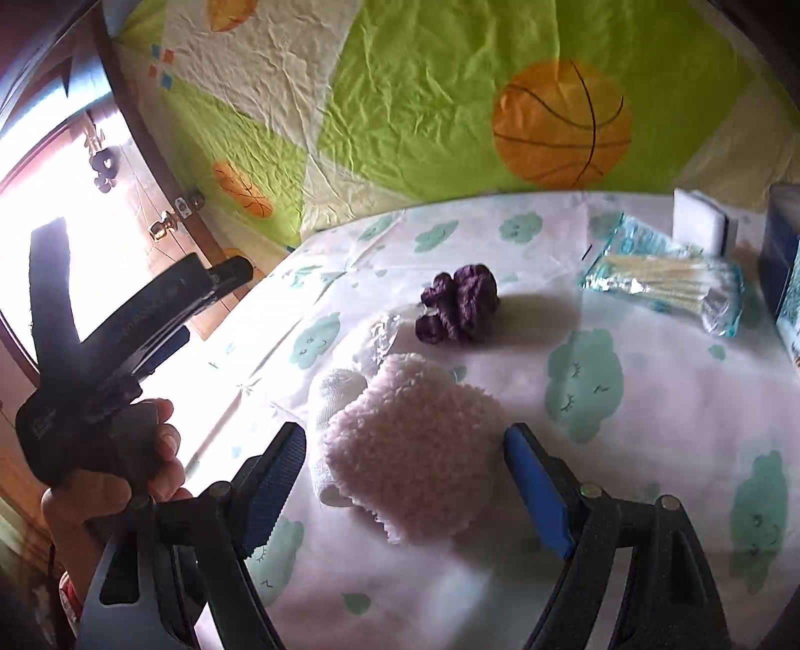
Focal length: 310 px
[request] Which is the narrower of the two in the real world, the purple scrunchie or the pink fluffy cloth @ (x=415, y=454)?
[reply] purple scrunchie
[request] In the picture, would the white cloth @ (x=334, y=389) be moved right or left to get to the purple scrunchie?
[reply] right
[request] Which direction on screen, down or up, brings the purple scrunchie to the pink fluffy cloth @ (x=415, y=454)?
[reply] down
